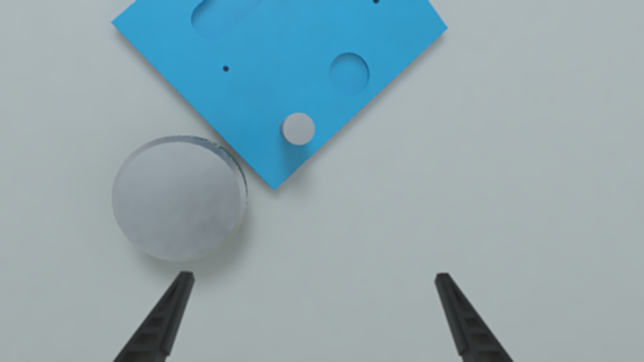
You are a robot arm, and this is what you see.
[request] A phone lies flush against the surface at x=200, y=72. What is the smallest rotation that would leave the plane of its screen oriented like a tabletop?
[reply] 0 deg
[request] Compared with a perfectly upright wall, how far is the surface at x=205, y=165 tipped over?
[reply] 90 deg
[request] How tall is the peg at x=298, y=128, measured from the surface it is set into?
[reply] 3.4 cm
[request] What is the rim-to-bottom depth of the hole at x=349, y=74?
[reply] 0.4 cm
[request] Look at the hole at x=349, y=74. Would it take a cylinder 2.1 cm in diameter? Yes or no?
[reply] Yes
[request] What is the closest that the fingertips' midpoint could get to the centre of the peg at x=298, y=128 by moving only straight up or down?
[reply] 6.2 cm
